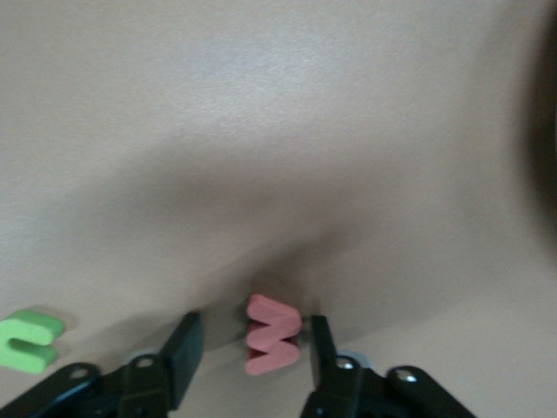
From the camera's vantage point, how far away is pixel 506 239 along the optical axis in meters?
0.152

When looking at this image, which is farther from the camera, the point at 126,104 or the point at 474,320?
the point at 474,320

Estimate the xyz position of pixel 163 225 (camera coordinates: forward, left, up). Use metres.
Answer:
(0.144, 0.050, -0.006)

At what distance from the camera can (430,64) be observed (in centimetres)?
13.7

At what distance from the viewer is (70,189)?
0.139 m

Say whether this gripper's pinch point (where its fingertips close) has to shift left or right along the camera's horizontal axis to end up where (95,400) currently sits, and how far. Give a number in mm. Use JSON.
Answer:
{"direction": "left", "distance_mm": 46}

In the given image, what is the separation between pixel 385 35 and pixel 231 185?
87mm

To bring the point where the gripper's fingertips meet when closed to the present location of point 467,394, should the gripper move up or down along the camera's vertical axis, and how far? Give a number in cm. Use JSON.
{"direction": "down", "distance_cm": 3.3}

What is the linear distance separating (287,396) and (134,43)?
17.0cm

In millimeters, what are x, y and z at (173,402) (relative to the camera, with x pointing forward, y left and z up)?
(121, 39, -70)

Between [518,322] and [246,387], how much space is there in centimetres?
13.5

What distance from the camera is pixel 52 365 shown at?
0.502 ft

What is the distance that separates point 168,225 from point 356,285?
88 millimetres

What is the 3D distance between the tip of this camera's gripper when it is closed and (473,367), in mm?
107

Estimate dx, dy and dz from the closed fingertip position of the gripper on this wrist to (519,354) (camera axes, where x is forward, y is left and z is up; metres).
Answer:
(0.001, -0.129, -0.012)

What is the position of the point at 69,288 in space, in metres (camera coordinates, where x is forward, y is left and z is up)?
(0.147, 0.093, -0.034)

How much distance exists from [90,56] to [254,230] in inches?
3.73

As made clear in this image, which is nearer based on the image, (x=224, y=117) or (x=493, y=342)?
(x=224, y=117)

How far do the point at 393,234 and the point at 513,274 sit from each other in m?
0.062

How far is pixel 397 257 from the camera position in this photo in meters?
0.152

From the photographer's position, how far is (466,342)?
0.162m

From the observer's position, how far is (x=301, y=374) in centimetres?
16.1

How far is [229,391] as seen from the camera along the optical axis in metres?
0.160

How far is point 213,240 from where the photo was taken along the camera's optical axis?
0.480 feet
